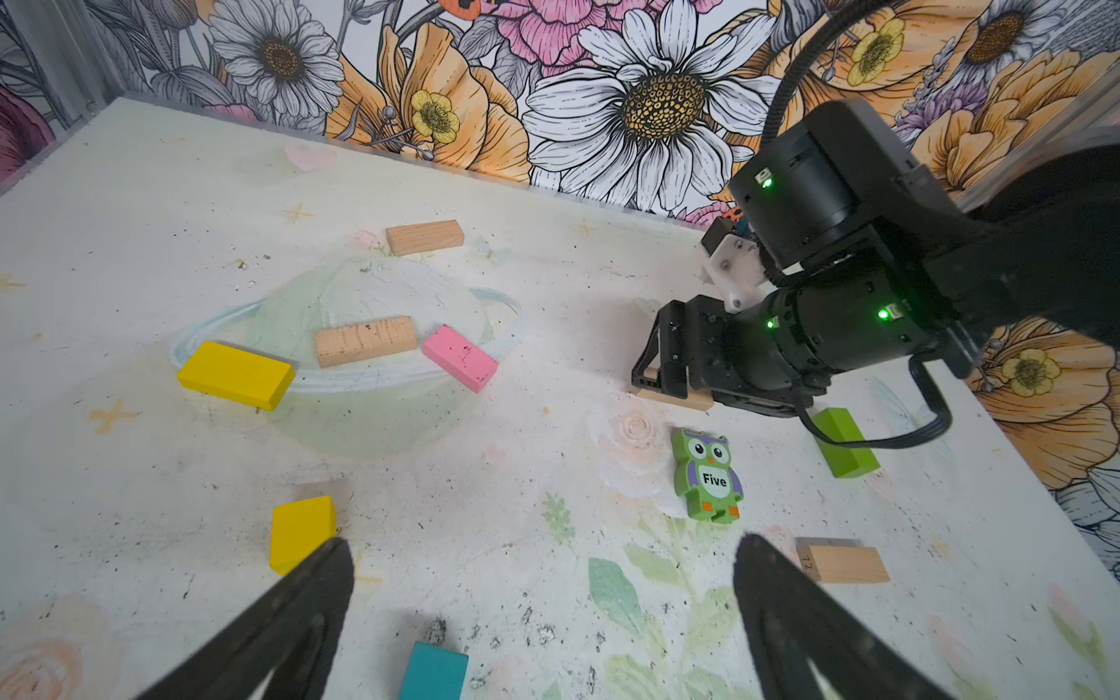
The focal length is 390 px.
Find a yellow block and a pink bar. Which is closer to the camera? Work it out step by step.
Yellow block: pixel (239, 375), depth ≈ 27.6 cm
Pink bar: pixel (449, 348), depth ≈ 33.8 cm
Depths: 27.6 < 33.8
Closer to the camera: yellow block
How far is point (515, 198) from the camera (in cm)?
51.6
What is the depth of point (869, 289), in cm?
19.4
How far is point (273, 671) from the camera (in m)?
0.070
